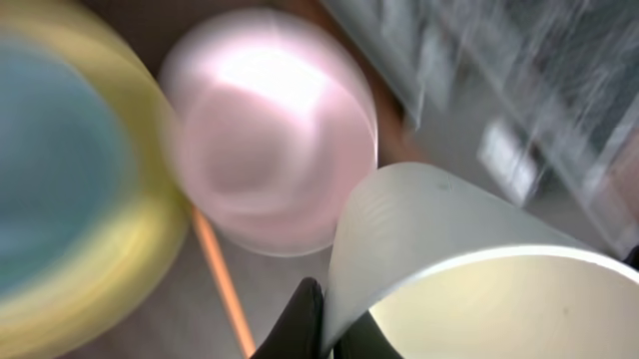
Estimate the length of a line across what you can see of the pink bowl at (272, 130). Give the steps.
Real size ≈ 13.9 cm
Edges: (167, 141), (376, 124)
Size in the image = √((376 - 167)² + (141 - 124)²) = 210 px
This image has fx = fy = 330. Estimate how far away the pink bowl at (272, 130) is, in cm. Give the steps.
Depth = focal length · real size / size in the image = 330 · 13.9 / 210 = 21.8 cm
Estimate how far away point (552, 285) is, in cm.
9.4
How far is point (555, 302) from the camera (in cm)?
9.4
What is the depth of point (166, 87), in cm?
22.3
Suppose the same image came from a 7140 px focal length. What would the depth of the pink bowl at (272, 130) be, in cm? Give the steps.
Depth = focal length · real size / size in the image = 7140 · 13.9 / 210 = 472.6 cm
